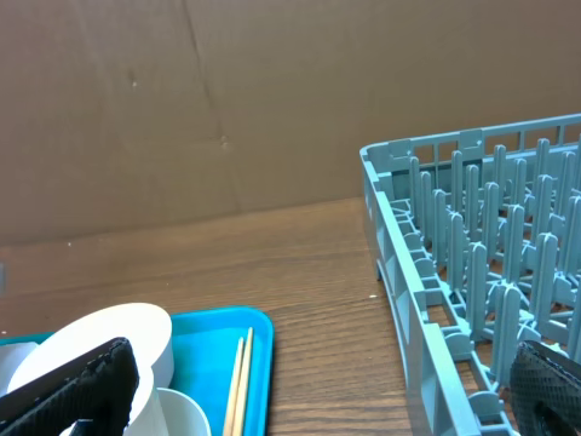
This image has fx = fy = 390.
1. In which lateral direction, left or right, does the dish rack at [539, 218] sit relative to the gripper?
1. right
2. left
1
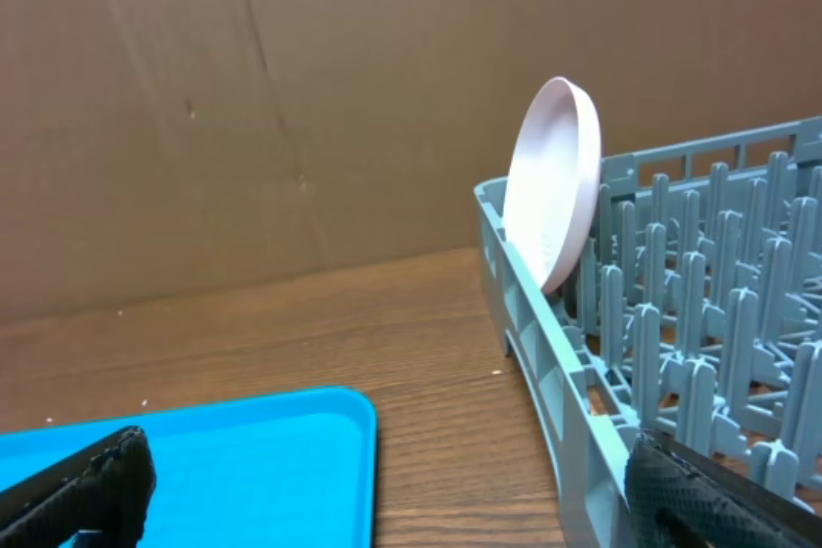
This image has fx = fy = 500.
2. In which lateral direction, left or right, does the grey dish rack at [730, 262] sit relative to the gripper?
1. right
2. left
1
